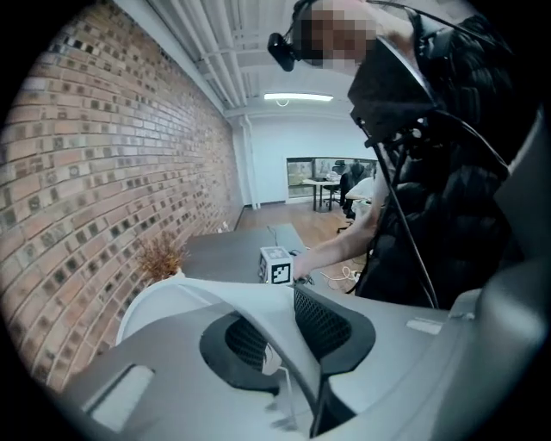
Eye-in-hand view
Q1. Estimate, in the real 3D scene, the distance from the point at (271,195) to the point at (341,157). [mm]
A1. roughly 2403 mm

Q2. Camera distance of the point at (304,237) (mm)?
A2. 2194 mm from the camera.

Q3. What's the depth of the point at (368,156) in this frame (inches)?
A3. About 137.0 in.

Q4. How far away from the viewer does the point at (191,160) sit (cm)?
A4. I'd say 111.8 cm.

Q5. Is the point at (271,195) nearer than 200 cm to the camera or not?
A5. no

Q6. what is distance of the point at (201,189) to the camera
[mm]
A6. 1324 mm from the camera.

